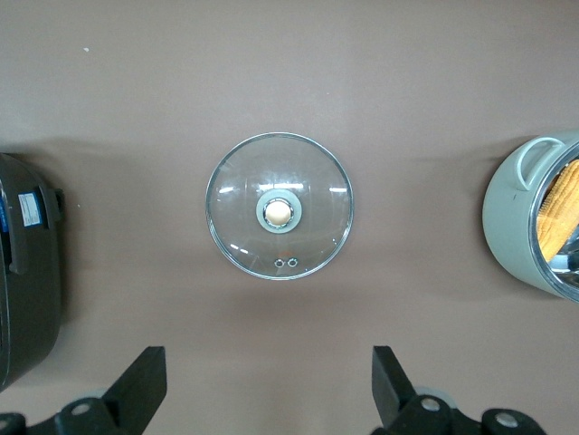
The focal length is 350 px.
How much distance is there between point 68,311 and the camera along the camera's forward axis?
1.968 feet

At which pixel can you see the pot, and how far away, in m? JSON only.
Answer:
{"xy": [519, 218], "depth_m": 0.459}

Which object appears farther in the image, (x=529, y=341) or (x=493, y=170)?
(x=529, y=341)

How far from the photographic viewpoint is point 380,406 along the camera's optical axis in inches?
5.27

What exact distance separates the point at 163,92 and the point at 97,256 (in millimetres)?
292

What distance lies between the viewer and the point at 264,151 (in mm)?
558

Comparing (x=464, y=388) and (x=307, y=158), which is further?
(x=464, y=388)

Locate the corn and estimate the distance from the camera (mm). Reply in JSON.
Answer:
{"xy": [561, 202], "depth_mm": 496}

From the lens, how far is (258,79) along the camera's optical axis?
1.781 feet

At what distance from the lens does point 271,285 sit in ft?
1.936

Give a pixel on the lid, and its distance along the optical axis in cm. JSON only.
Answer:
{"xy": [279, 207], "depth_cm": 51.3}

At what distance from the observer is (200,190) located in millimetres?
568

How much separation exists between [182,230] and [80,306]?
22.7 cm

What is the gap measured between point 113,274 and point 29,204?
0.169 m

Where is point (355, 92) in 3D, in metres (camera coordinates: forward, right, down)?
(0.545, 0.099, -0.200)

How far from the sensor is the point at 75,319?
0.602 m

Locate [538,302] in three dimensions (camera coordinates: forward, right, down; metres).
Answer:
(0.589, 0.418, 0.137)

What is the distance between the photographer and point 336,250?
573 millimetres

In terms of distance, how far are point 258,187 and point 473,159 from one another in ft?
1.139
